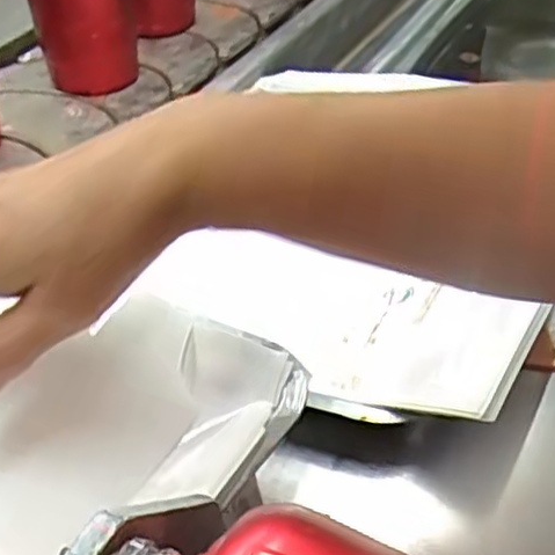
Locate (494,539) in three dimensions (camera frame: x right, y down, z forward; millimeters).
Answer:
(105, 128, 373)

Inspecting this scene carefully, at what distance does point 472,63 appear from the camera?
2.856ft

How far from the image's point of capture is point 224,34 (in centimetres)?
80.3

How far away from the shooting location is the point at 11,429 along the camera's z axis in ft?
1.068

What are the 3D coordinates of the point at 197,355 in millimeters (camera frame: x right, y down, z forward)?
(-38, 38, 381)

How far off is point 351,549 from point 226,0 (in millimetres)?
771

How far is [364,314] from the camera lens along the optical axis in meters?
0.466

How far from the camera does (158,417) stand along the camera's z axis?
35.2cm

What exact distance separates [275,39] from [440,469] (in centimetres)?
45.6

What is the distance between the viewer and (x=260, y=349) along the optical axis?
14.82 inches

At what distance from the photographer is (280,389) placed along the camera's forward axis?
35.6cm

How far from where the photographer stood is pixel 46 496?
1.020 feet

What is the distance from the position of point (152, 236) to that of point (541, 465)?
0.235m

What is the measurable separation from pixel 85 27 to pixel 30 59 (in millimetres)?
133

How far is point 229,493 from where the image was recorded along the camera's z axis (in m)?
0.316

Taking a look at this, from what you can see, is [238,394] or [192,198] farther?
[238,394]

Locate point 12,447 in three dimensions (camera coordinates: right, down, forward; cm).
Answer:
(-10.7, 6.9, 32.0)

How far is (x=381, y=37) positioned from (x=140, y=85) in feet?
1.141

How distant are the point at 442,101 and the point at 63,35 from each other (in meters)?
0.481
